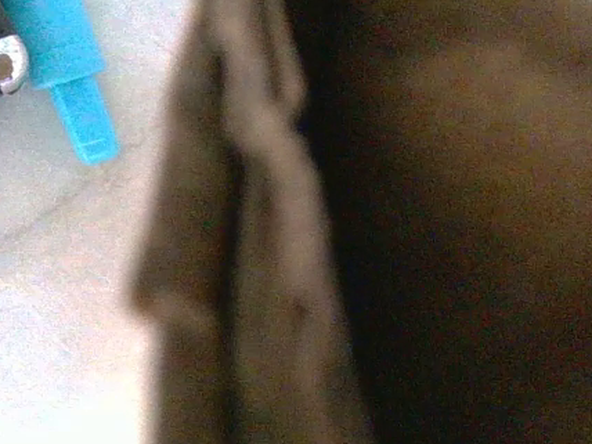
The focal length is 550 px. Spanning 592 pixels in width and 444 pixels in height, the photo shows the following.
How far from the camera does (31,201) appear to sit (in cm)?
24.4

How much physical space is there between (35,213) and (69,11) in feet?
0.29

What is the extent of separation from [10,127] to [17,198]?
0.101 ft

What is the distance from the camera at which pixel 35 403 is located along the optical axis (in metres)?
0.26

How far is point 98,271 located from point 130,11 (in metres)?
0.12

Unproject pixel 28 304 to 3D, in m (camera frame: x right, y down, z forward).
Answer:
(-0.126, 0.039, 0.249)

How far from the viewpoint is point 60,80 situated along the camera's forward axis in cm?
21.8

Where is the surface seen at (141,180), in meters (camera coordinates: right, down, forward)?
(-0.076, -0.020, 0.268)

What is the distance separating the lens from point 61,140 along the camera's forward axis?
9.75 inches

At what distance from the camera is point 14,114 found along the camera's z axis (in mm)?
236

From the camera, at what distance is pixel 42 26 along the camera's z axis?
0.21 metres

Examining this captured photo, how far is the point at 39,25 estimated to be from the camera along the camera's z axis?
211 mm

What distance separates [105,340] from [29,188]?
8.3cm

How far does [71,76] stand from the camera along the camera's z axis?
21.9 centimetres

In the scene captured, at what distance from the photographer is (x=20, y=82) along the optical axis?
18.8 centimetres

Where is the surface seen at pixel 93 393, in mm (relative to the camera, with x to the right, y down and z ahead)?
(-104, 88, 270)
